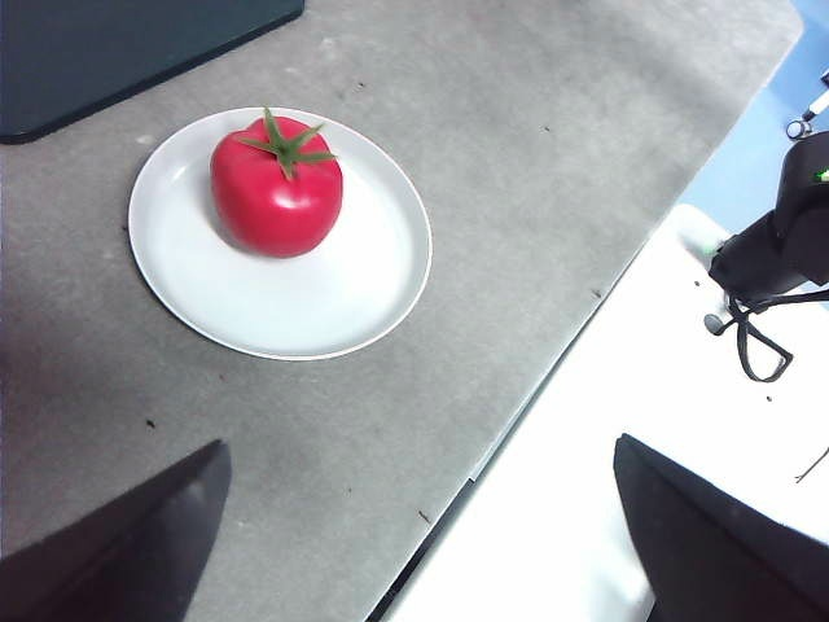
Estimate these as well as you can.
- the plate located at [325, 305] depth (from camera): 37.6 cm.
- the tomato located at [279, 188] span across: 7.4 cm.
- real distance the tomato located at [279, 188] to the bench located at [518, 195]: 21.8 cm.
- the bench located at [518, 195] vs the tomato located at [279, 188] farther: The bench.
